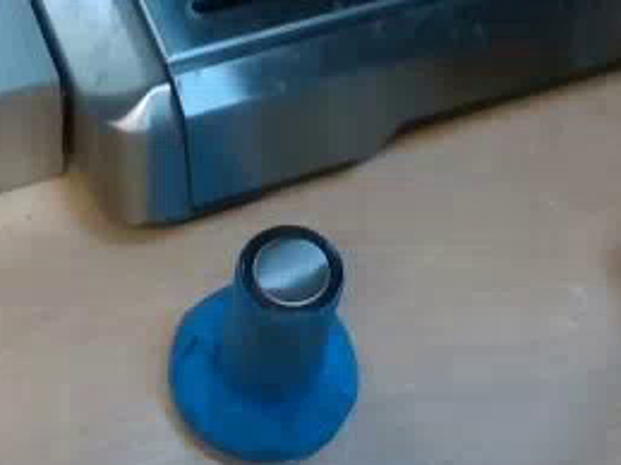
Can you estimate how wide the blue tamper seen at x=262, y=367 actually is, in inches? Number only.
1.9
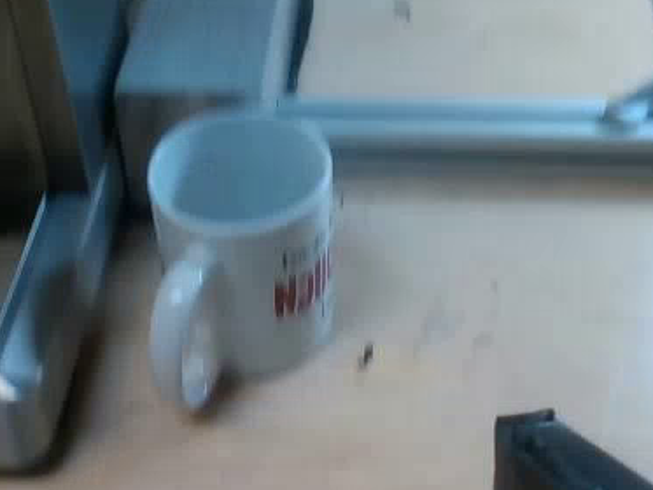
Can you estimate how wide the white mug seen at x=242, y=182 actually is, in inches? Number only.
3.0
